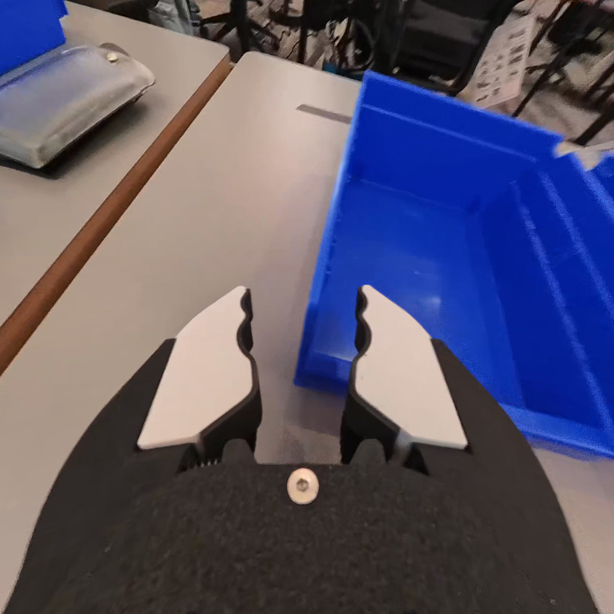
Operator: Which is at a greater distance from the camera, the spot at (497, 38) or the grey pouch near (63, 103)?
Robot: The spot at (497, 38).
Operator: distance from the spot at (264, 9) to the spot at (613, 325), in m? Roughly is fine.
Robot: 3.40 meters.
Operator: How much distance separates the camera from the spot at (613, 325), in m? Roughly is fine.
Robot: 0.17 meters.
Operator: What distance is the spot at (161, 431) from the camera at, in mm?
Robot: 62 millimeters.
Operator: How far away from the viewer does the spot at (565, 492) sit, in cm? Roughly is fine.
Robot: 19 centimeters.
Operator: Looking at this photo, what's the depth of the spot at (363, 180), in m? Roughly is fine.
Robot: 0.33 meters.
